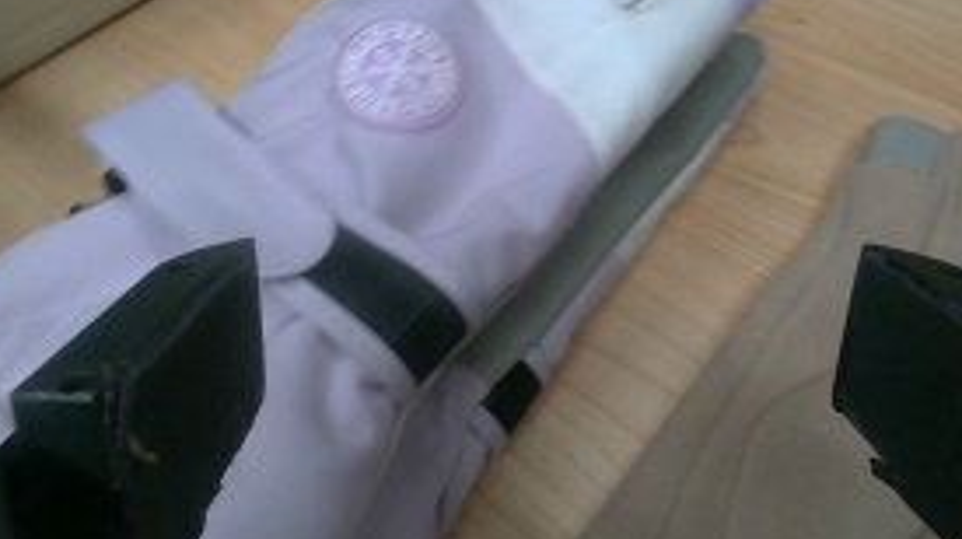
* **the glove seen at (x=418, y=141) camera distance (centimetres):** 16.5
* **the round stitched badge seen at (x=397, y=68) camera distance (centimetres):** 17.2
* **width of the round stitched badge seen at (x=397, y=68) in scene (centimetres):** 2.7
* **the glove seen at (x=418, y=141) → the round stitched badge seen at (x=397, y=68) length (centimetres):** 1.9
